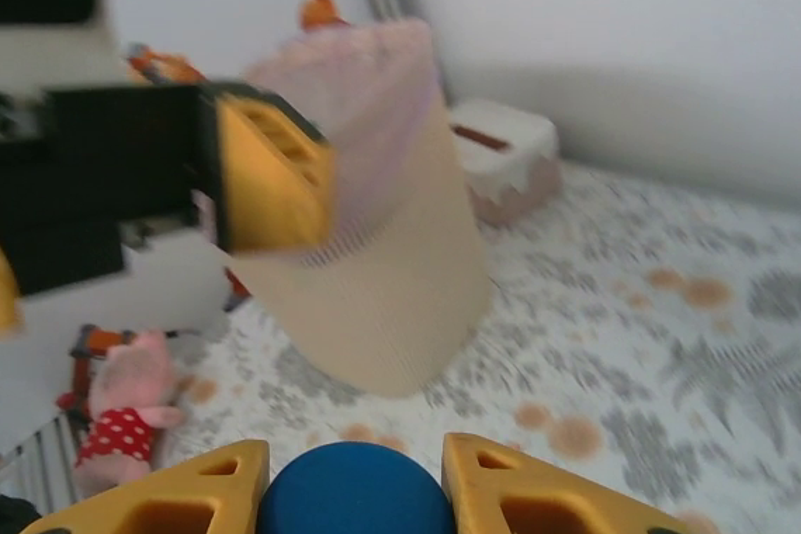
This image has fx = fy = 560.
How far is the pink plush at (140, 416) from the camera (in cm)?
67.1
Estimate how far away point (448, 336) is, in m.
0.56
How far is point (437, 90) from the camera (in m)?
0.46
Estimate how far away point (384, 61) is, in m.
0.54
